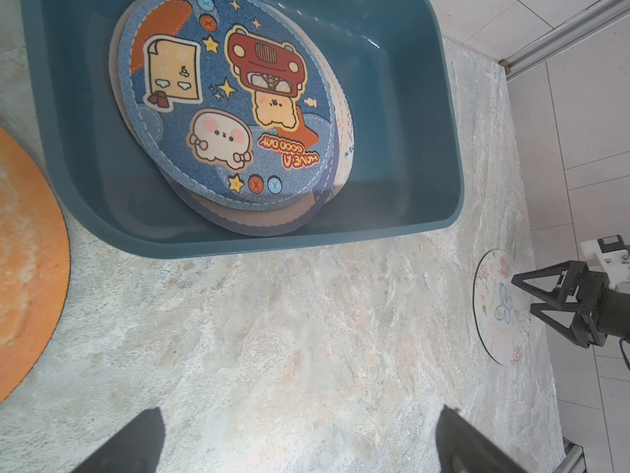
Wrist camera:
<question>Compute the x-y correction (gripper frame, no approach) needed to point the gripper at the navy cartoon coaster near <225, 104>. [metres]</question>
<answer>Left: 0.063 metres; up: 0.080 metres.</answer>
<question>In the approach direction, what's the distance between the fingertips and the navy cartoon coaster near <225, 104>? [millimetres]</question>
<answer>194 millimetres.</answer>
